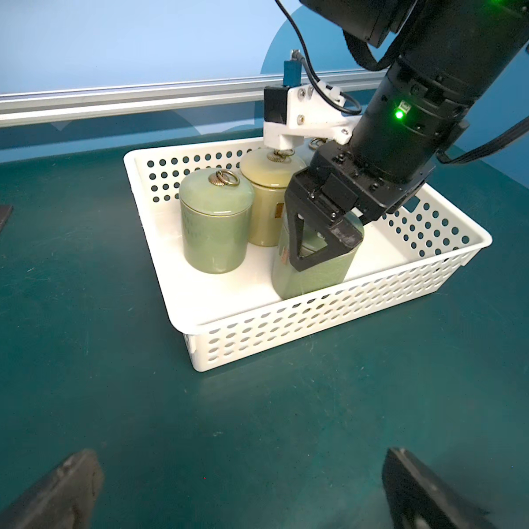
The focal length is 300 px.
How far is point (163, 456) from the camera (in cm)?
23.1
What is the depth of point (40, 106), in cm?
41.6
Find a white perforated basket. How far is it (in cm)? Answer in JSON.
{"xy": [417, 234], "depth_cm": 38.2}
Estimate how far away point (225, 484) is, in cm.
22.3
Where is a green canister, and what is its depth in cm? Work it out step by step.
Pixel: (217, 199)
Edge pixels: (181, 220), (249, 220)
Apparent size = 249 − 181 = 68 px
True size ≈ 7.1 cm
Distance from the camera = focal length × true size / apparent size = 300 × 7.1 / 68 = 31.3 cm
